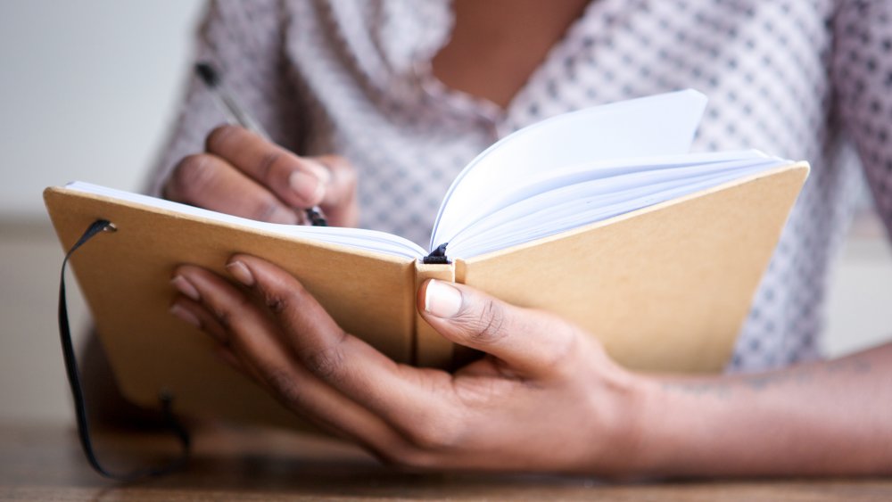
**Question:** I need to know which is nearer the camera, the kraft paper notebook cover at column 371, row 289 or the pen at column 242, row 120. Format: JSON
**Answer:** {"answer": "kraft paper notebook cover"}

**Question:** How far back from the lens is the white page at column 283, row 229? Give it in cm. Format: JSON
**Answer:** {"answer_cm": 34.8}

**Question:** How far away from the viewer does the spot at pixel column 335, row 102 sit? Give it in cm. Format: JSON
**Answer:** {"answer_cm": 63.5}

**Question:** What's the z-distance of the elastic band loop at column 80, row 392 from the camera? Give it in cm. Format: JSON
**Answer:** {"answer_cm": 36.9}

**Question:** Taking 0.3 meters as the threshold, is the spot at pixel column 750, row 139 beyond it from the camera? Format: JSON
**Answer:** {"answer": true}

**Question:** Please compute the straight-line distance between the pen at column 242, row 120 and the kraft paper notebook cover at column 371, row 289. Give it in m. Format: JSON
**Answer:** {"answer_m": 0.159}

